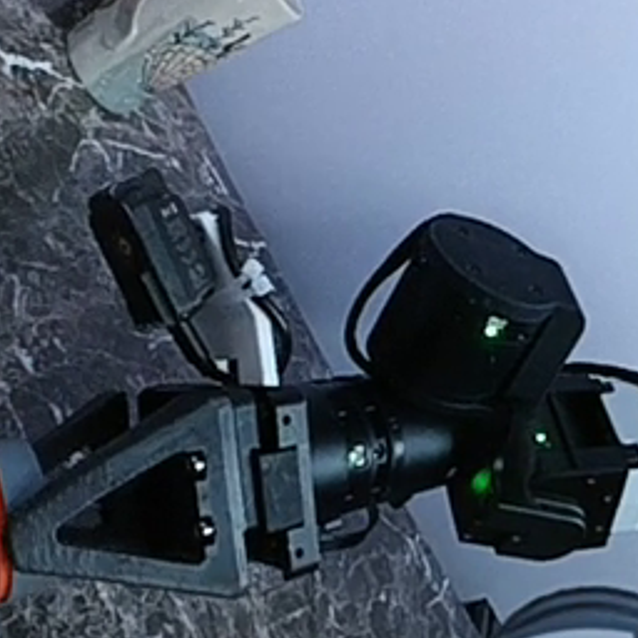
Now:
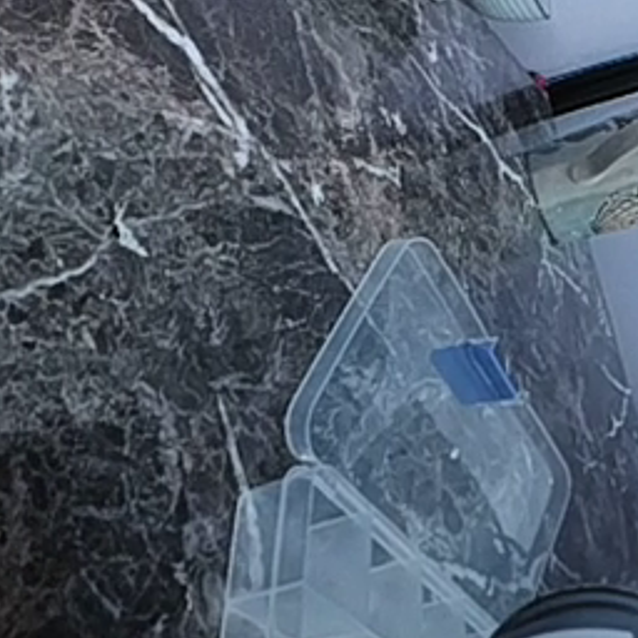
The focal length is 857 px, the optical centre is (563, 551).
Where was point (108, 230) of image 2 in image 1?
out of view
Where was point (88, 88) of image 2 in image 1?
out of view
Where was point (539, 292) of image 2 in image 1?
[71, 177]
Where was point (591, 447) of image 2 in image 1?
hidden
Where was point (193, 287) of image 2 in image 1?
out of view
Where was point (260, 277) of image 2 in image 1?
out of view
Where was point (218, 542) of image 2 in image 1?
out of view
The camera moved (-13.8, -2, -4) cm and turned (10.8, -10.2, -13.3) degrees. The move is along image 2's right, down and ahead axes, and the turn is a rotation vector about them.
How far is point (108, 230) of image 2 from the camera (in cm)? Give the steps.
Same point in image 1: out of view, so can't triangulate
Depth ≈ 14.6 cm
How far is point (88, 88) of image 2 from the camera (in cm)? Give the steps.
Same point in image 1: out of view, so can't triangulate
Depth ≈ 14.2 cm
